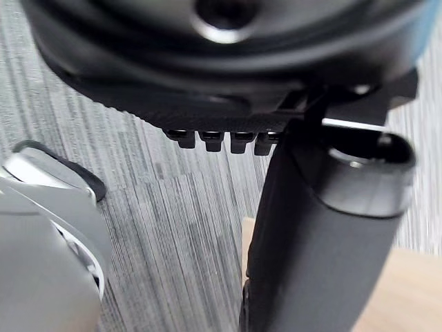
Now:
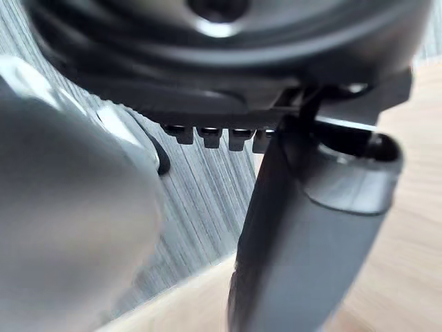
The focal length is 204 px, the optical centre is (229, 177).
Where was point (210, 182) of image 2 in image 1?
[197, 279]
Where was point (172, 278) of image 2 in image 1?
out of view
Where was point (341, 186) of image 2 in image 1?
moved
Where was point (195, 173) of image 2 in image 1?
[183, 270]
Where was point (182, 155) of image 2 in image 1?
[175, 251]
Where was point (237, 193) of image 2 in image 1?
[221, 289]
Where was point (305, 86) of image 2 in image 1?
on the gripper
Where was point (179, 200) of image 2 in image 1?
[163, 298]
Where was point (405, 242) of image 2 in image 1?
out of view
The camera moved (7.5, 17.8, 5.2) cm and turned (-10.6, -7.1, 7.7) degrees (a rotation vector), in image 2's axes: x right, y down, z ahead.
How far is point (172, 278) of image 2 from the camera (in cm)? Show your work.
Match in image 1: out of view, so can't triangulate
Depth by eye ≈ 63.0 cm
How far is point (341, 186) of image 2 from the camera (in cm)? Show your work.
Match in image 1: it moved, so can't triangulate
Depth by eye ≈ 4.3 cm
